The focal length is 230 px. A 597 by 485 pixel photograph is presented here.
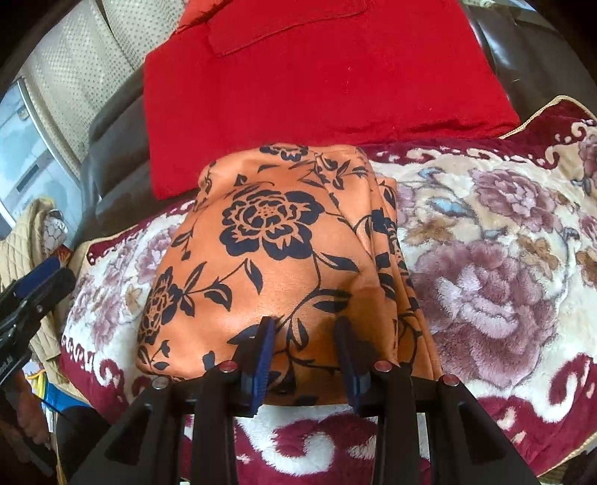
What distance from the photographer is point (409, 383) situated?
6.4 centimetres

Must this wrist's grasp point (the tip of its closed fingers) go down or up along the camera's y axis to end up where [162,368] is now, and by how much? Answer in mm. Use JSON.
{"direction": "down", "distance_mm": 42}

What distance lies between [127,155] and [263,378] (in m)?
0.788

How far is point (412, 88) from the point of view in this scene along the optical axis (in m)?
0.309

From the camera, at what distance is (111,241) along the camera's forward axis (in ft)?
1.832

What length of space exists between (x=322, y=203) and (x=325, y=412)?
148mm

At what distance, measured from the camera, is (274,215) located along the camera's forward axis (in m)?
0.160

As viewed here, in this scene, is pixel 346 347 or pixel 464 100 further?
pixel 464 100

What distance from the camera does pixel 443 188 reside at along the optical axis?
0.235 metres

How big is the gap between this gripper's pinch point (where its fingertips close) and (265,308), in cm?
2.3

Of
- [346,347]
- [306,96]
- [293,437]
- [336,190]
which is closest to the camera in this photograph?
[346,347]

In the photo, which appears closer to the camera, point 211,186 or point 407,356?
point 407,356

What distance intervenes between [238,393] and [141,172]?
2.255 ft

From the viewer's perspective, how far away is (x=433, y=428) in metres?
0.054

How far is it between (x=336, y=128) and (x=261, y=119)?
15.1 cm

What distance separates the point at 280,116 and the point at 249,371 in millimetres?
445

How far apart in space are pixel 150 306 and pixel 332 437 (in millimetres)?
175

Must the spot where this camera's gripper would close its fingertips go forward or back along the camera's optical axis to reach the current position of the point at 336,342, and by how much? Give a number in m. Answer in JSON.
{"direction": "back", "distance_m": 0.031}

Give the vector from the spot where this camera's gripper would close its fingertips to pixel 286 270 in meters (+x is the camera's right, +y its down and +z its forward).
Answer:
(-0.010, -0.030, 0.007)

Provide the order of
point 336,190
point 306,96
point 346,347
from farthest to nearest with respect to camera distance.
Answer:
1. point 306,96
2. point 336,190
3. point 346,347

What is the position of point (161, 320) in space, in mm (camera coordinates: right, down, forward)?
(-105, 45, 144)

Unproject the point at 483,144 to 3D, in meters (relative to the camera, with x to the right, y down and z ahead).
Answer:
(0.340, -0.217, 0.287)

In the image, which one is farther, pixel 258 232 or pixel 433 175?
pixel 433 175

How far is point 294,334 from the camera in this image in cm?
12.1

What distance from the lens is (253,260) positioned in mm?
143

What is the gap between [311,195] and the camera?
0.169 meters

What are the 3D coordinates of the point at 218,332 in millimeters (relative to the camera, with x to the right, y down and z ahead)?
(-50, 44, 127)
